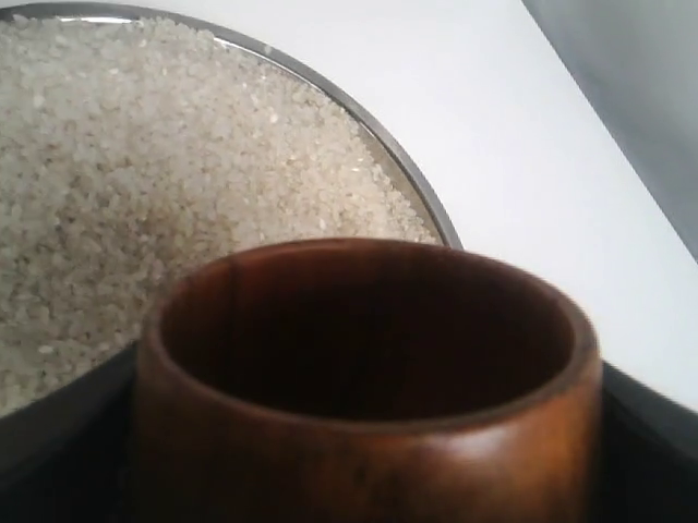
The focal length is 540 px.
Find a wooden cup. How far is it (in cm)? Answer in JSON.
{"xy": [365, 436], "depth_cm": 6.2}
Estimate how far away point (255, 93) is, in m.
0.22
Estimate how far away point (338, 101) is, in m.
0.24
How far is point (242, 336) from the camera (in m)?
0.12
